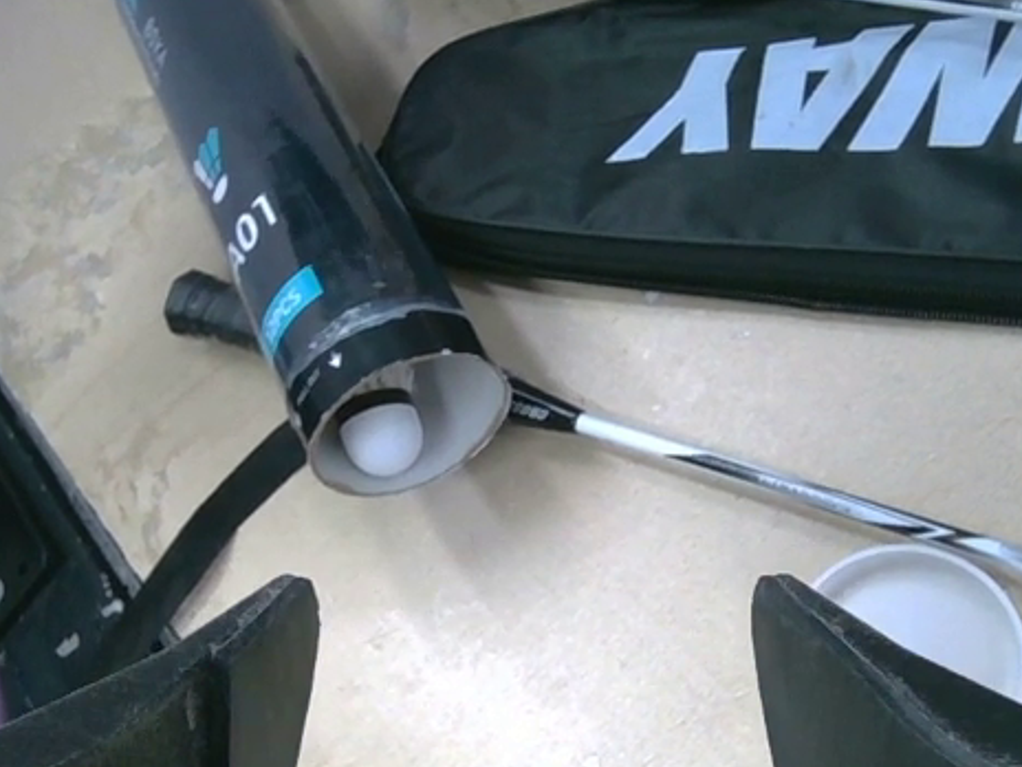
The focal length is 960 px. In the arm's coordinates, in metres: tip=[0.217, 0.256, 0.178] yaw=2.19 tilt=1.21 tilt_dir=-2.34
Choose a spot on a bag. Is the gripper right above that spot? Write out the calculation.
Bag: at (796, 148)
Where the gripper would land: (775, 675)
Gap right in the picture: about 0.022 m
Gap up in the picture: about 0.174 m
Picture right, in the arm's axes = (cos(yaw), sin(yaw)) = (cos(2.19), sin(2.19)) = (-0.580, 0.814)
Picture up, in the arm's axes = (-sin(yaw), cos(yaw)) = (-0.814, -0.580)
Move = gap right * picture right + gap up * picture up = 0.022 * (-0.580, 0.814) + 0.174 * (-0.814, -0.580) = (-0.154, -0.083) m
Target = tip + move = (0.217, 0.256) + (-0.154, -0.083) = (0.063, 0.173) m
Length of the move = sqrt((-0.154)^2 + (-0.083)^2) = 0.175 m
Lined up (within 0.02 m)? 0.175 >= 0.02, so no
